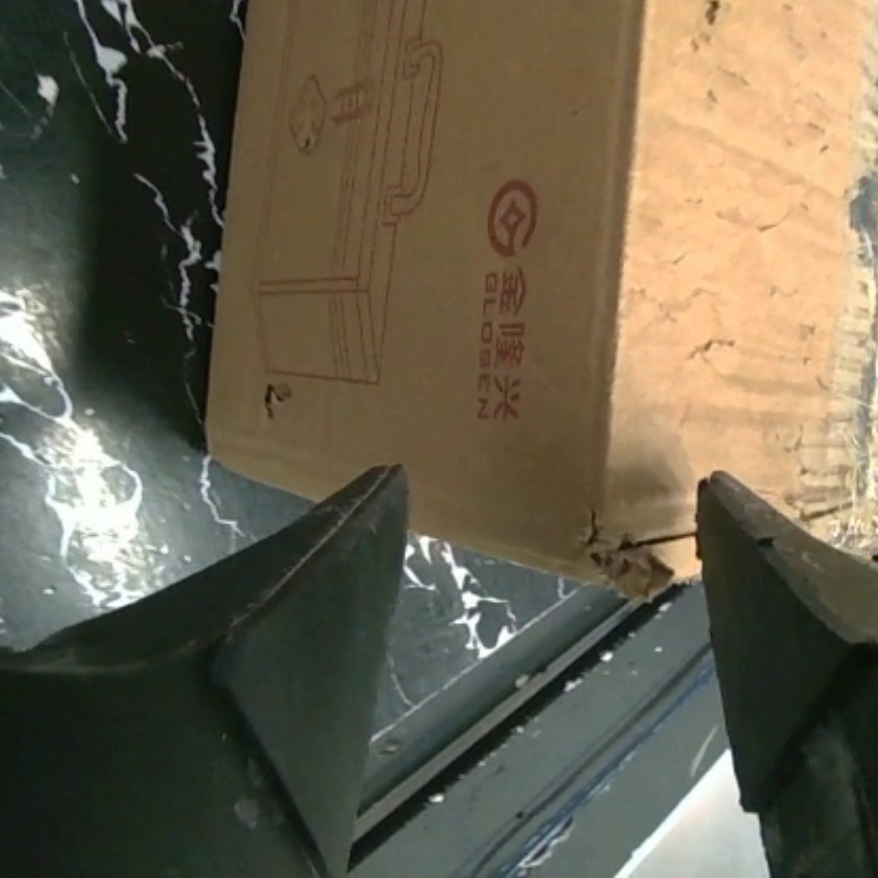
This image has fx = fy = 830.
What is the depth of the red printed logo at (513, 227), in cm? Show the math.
Real span ≈ 1.5 cm
Opposite edges: (513, 181), (513, 255)
Span in the image = 255 − 181 = 74 px
Distance from the camera = focal length × real span / span in the image = 830 × 1.5 / 74 = 16.8 cm
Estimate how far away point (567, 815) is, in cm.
41.0
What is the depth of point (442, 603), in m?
0.354
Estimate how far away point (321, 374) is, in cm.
21.0
